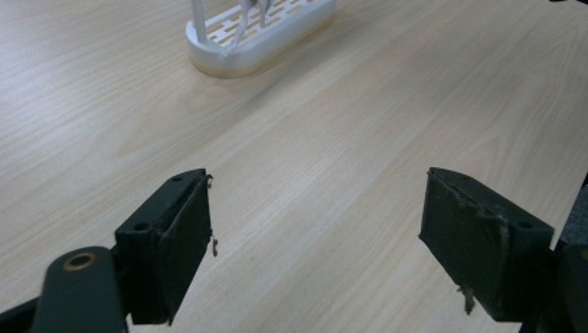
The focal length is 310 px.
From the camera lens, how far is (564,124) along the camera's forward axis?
0.263 m

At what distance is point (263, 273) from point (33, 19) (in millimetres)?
313

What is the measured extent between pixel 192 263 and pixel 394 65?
10.49 inches

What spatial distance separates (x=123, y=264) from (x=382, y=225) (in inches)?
6.30

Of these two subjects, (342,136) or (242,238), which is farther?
(342,136)

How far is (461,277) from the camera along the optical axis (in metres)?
0.077

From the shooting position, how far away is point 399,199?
8.16 inches

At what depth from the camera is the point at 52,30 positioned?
0.899ft

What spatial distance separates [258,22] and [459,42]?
0.674 feet

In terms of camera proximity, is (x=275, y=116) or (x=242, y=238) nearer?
(x=242, y=238)

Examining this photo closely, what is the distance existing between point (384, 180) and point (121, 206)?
0.552 feet

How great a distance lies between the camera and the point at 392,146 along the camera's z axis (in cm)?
23.3

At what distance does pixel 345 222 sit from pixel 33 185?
0.193 meters

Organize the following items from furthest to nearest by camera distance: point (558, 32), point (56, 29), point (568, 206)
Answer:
point (558, 32), point (56, 29), point (568, 206)

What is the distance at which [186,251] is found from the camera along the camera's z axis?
0.257ft

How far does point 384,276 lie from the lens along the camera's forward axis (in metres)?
0.178

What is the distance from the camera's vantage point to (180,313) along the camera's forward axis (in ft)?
0.517

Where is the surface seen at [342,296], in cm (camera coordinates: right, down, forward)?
(2.6, 7.0, 17.0)

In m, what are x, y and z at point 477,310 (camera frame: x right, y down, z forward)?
(0.101, 0.079, 0.171)

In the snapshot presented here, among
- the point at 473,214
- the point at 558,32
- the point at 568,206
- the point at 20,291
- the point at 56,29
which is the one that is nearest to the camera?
the point at 473,214

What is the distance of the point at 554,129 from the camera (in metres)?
0.259

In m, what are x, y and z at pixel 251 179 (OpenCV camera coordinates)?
(-0.028, 0.008, 0.206)

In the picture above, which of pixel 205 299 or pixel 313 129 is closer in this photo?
pixel 205 299
